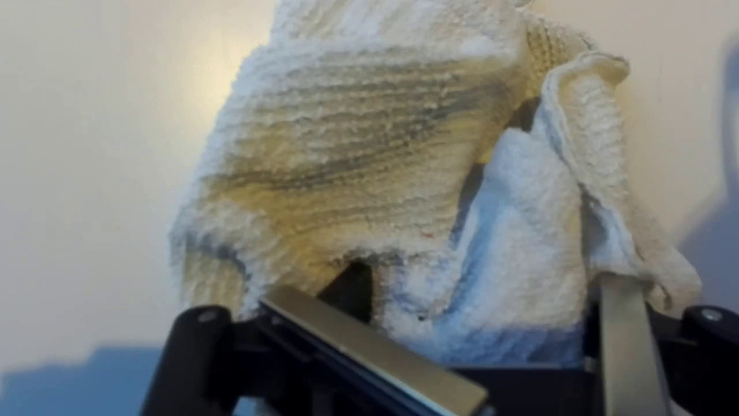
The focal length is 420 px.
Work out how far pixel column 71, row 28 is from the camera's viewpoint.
~13.3 centimeters.

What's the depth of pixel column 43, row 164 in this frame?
~13.1 centimeters.

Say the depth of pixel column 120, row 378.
~13.6 centimeters.

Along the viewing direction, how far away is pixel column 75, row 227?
~13.4 centimeters.

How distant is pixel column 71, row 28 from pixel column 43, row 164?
~4.4 centimeters.

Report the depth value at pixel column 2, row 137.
~12.8 centimeters.

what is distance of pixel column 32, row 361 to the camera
~13.0 centimeters.

